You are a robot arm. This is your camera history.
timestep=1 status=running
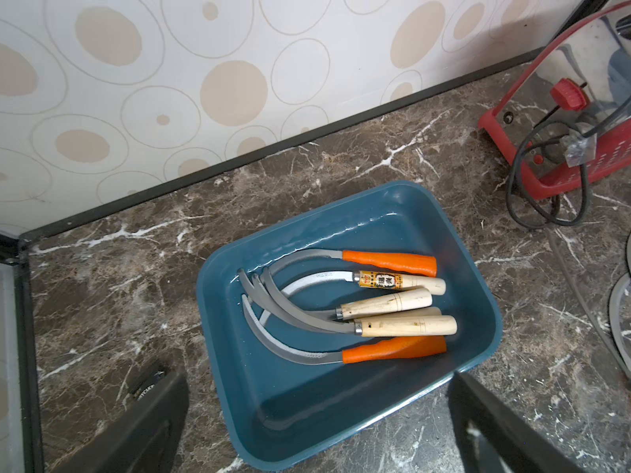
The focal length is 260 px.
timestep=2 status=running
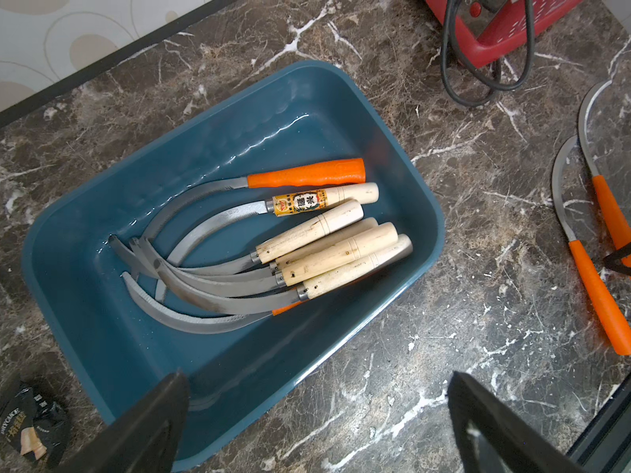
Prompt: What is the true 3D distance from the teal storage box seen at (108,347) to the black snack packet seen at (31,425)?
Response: 0.102 m

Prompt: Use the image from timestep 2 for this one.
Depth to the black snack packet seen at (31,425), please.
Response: 0.254 m

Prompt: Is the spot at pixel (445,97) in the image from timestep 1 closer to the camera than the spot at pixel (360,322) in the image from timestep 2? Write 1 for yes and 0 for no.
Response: 0

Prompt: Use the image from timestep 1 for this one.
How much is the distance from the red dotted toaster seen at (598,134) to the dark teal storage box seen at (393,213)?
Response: 0.272 m

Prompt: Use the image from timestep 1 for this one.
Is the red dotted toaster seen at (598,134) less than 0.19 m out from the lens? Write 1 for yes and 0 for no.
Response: 0

